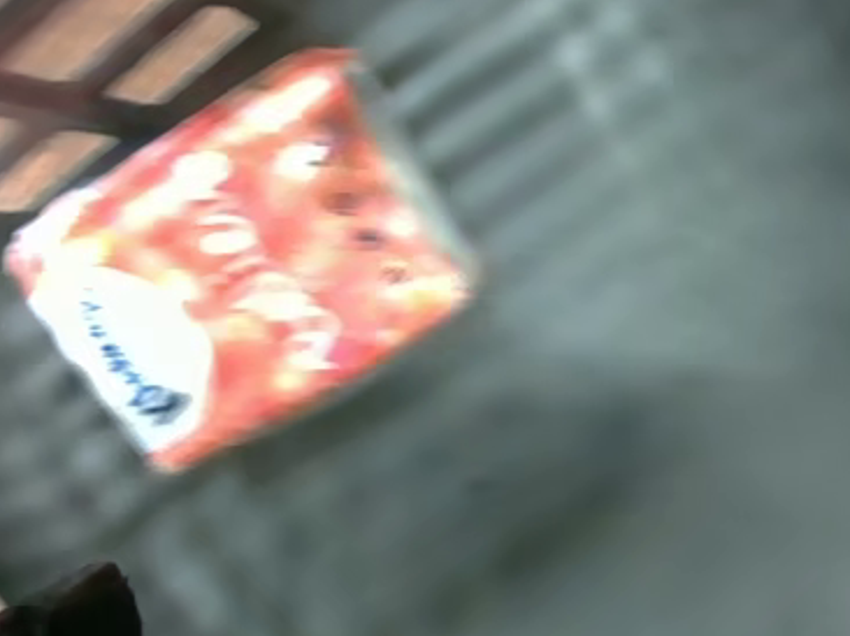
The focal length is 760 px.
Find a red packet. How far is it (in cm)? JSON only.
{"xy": [233, 275], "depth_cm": 13.5}
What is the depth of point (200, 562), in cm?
18.2
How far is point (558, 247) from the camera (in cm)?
16.1
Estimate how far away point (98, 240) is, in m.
0.135
